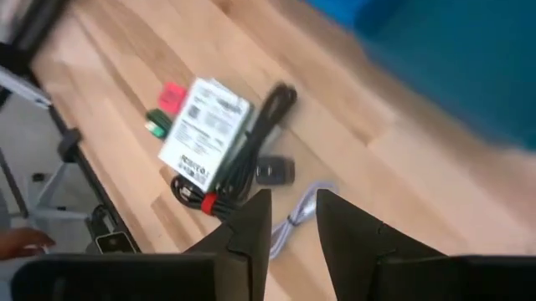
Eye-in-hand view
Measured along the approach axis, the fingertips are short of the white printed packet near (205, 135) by 211 mm.
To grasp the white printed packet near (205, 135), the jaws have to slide left.
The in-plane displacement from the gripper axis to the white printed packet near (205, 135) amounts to 85 mm to the left and 38 mm down.
